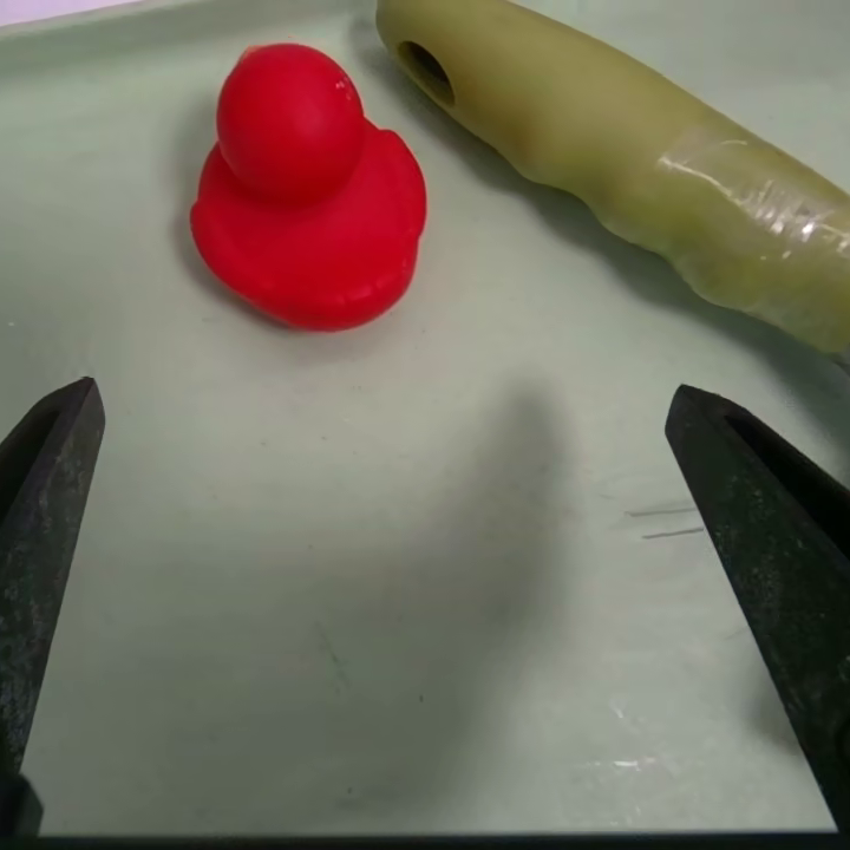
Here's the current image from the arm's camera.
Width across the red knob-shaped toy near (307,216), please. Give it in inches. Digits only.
1.7
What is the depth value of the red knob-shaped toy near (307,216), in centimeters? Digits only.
14.2
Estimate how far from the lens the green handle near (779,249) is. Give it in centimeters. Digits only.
13.9
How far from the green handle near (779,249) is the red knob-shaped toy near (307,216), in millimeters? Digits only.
87
